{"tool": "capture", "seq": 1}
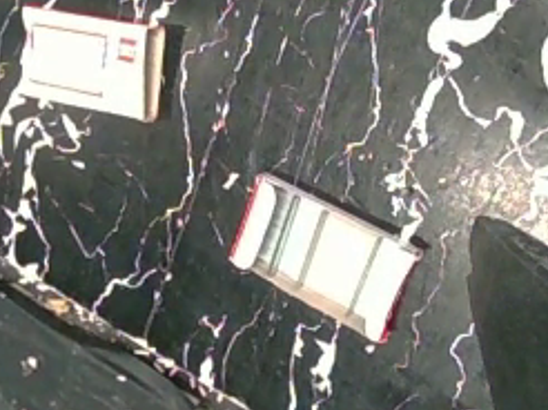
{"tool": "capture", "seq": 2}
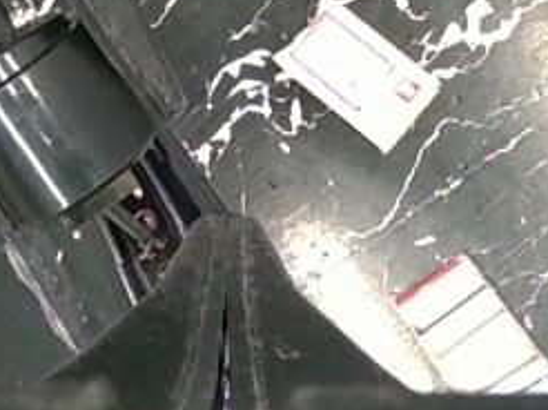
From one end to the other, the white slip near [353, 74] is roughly 6.4 cm.
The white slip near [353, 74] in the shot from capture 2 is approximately 3.9 cm in width.
